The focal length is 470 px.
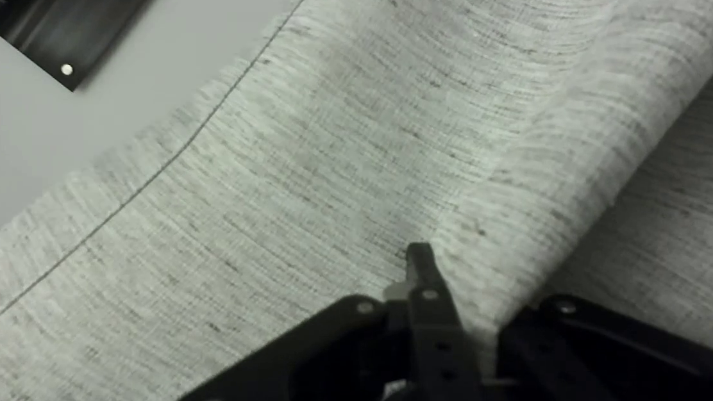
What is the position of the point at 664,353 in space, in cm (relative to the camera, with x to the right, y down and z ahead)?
(6.6, 3.3, 10.2)

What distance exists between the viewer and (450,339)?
0.328 feet

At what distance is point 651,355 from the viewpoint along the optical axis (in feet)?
0.336

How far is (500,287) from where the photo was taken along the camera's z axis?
4.62 inches

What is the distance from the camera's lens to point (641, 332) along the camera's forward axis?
11.0 centimetres

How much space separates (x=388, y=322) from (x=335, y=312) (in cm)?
1.5

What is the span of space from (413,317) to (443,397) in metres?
0.032

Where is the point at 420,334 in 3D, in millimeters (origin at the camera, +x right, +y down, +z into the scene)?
(14, 29, 102)

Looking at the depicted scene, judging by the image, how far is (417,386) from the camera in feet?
0.282

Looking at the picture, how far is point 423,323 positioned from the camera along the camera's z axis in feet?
0.354

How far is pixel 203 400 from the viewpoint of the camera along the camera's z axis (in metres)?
0.088

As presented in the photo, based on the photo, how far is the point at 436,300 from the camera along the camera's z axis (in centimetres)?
12.3

